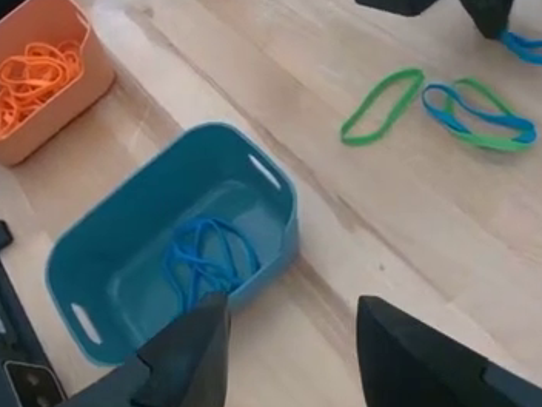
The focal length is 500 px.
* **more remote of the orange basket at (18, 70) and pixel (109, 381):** The orange basket at (18, 70).
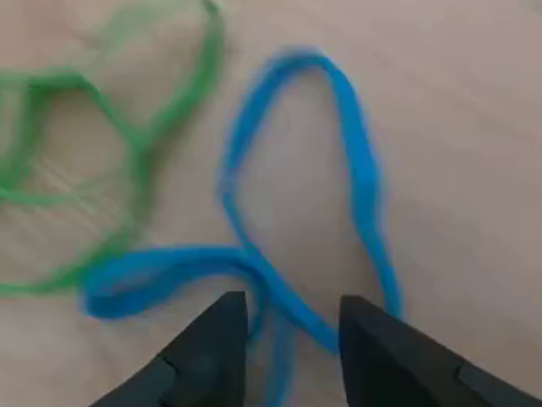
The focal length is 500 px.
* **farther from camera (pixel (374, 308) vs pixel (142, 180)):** Pixel (142, 180).
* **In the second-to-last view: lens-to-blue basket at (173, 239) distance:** 35.4 cm.
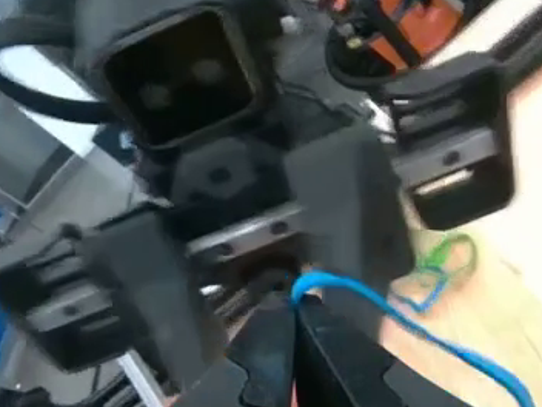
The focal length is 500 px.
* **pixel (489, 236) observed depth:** 47.2 cm.
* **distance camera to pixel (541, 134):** 50.6 cm.
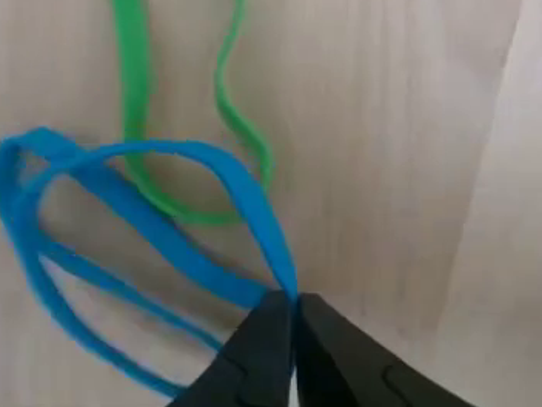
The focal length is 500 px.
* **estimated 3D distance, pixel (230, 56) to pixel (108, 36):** 2.6 cm.
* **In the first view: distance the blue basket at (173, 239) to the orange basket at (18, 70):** 23.8 cm.
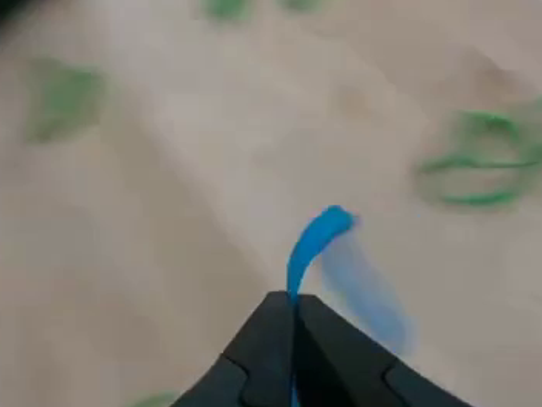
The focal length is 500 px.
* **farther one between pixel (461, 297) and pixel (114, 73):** Pixel (114, 73).
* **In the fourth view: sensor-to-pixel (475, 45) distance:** 10.4 cm.
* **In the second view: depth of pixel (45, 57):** 13.3 cm.
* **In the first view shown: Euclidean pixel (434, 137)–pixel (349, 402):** 18.5 cm.
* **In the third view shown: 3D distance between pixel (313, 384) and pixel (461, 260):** 43.0 cm.
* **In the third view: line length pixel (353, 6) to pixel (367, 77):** 29.9 cm.
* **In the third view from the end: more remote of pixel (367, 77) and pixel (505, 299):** Pixel (367, 77).
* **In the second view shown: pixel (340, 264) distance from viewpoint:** 11.8 cm.
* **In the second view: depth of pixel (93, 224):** 12.5 cm.
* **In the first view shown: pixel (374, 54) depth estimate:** 39.5 cm.
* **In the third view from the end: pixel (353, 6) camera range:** 194.7 cm.
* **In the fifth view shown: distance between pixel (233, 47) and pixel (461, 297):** 23.7 cm.
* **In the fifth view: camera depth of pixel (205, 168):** 33.7 cm.
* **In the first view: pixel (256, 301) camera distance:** 32.6 cm.
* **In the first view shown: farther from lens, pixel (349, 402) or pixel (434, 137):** Pixel (434, 137).
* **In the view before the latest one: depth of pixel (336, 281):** 11.3 cm.
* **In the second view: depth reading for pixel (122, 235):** 12.4 cm.
